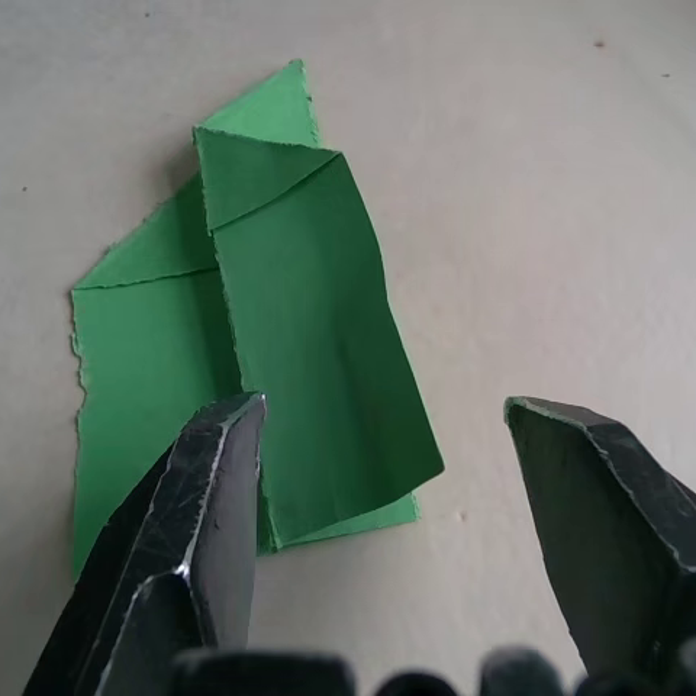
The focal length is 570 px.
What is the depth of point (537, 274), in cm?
15.2
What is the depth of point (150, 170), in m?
0.165
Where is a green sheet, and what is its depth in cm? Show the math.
Pixel: (270, 303)
Edges: (77, 352), (383, 285)
Span in pixels = √((383 − 77)² + (352 − 285)²) = 313 px
True span ≈ 7.7 cm
Distance from the camera = focal length × true span ÷ span in pixels = 570 × 7.7 ÷ 313 = 14.0 cm
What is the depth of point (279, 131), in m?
0.165
